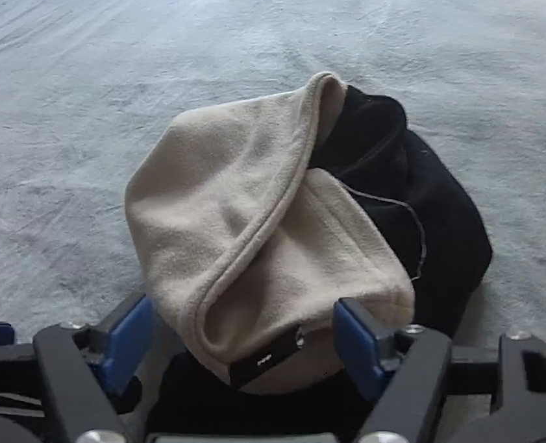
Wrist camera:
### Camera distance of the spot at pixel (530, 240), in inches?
11.5in, roughly.

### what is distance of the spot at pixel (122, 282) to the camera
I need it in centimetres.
The depth is 33.6cm.

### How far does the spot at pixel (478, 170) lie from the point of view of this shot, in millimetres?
Approximately 348mm.

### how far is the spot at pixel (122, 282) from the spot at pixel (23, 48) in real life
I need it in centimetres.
63.6cm or so.

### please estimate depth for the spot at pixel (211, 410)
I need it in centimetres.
About 21.9cm from the camera.

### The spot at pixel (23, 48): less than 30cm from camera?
No.

